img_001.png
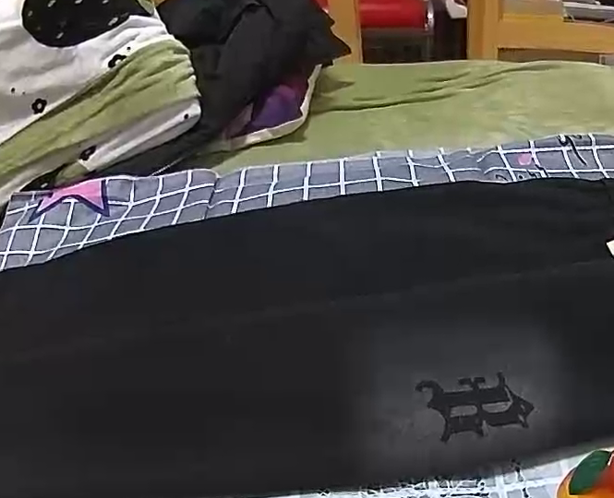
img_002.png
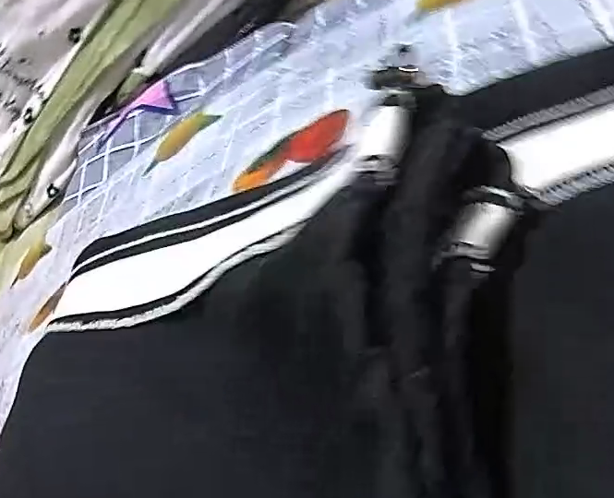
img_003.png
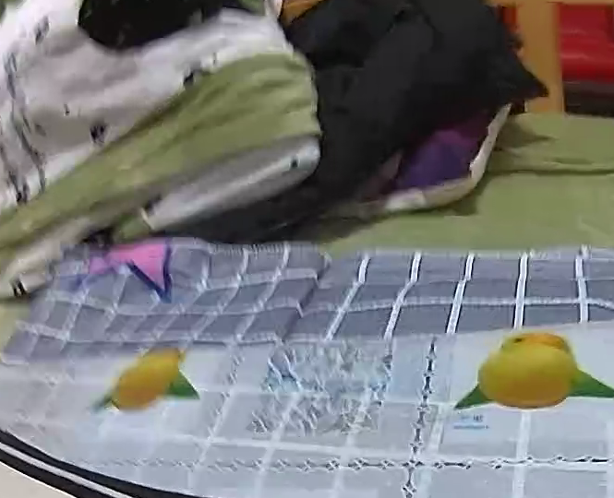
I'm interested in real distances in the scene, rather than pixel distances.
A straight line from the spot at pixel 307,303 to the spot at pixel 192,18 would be 0.321 m long.
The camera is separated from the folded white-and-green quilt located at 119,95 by 0.554 m.
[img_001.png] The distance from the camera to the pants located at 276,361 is 0.397 m.
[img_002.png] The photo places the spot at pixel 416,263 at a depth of 0.157 m.
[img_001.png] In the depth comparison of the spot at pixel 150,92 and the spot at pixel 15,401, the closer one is the spot at pixel 15,401.
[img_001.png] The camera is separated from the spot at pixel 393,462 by 0.320 m.
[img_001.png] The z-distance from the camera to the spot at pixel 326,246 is 0.528 m.
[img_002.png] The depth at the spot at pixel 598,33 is 0.247 m.
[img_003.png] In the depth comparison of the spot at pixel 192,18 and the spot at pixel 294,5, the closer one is the spot at pixel 192,18.
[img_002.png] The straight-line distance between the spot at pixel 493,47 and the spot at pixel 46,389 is 0.286 m.
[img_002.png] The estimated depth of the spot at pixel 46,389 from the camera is 0.252 m.
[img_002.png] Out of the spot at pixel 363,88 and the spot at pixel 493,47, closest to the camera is the spot at pixel 493,47.
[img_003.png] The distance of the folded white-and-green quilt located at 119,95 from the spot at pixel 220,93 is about 0.110 m.
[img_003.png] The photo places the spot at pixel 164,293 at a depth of 0.524 m.
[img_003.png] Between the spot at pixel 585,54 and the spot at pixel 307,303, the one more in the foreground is the spot at pixel 307,303.
